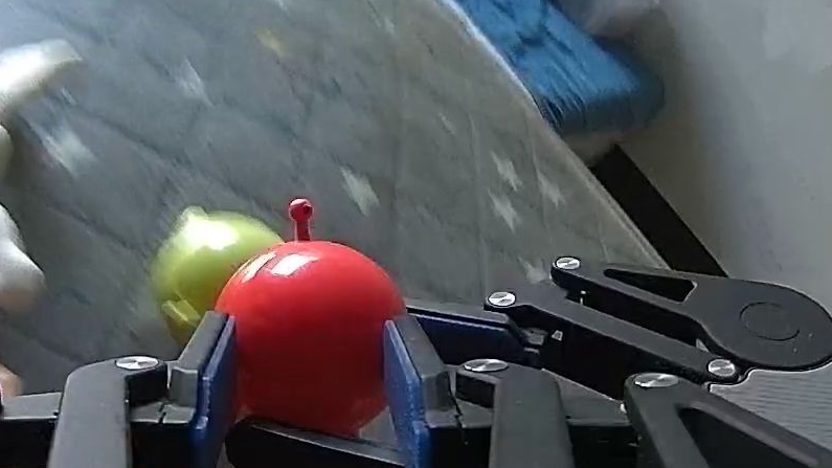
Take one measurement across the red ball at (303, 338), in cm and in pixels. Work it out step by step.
True span ≈ 4.3 cm
Edges: (286, 423), (323, 242)
Span in pixels = √((323 − 286)² + (423 − 242)²) = 185 px
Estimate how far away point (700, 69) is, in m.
1.800
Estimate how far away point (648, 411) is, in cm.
8.6
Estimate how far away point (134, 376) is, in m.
0.105
